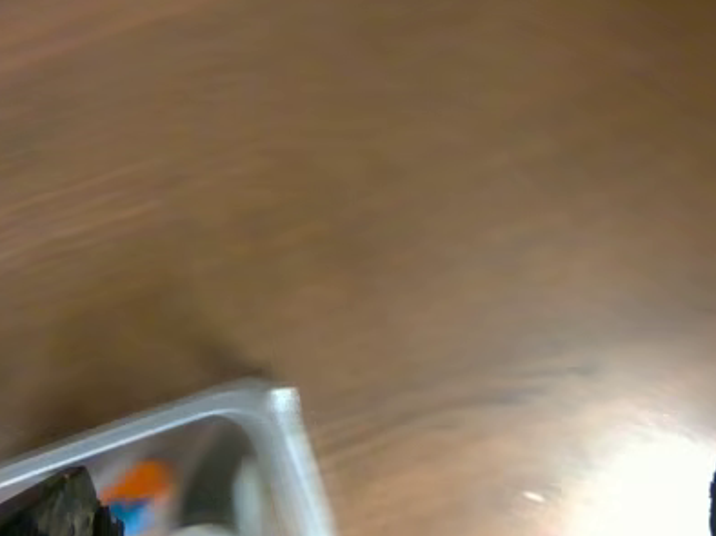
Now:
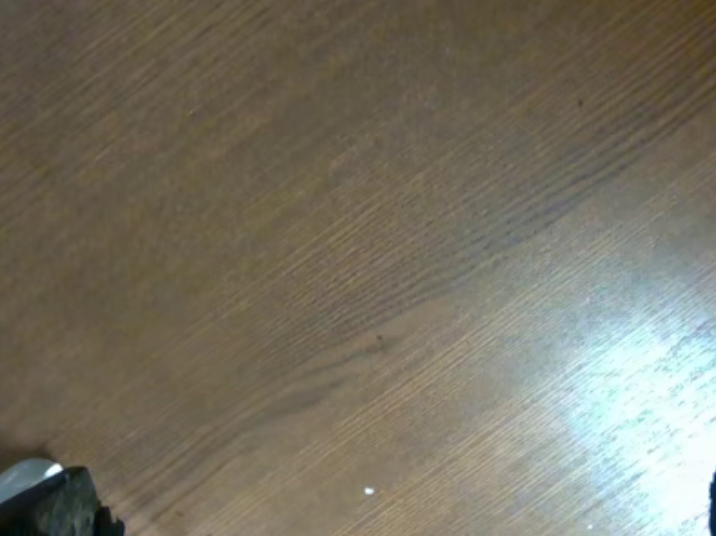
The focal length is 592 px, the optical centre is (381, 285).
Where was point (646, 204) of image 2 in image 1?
out of view
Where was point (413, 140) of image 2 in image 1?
[667, 201]
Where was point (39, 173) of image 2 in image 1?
[352, 132]
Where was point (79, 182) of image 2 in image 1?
[382, 150]
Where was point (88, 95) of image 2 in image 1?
[415, 80]
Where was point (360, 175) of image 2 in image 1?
[615, 216]
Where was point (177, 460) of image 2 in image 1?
[379, 417]
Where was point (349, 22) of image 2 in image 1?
[645, 88]
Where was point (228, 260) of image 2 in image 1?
[483, 254]
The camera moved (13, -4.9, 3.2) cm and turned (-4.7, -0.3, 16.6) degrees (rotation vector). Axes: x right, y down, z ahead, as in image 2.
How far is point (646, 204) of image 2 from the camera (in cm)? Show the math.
Match in image 1: out of view, so can't triangulate
Depth by eye: about 32.5 cm
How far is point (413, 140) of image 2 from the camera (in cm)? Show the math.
Match in image 1: (667, 201)
Lens distortion: small
Without the rotation = (667, 201) rotated by (4.7, 0.3, -16.6) degrees = (633, 70)
Shift in x = 633 - 413 = 220 px
Pixels from centre = 633 - 381 = 252 px
Depth = (focal length * move right - pixels from centre * move ahead) / shift = (592 * 13 - 252 * 3.2) / 220 = (7696 - 806.4) / 220 = 6889.6 / 220 = 31.3 cm
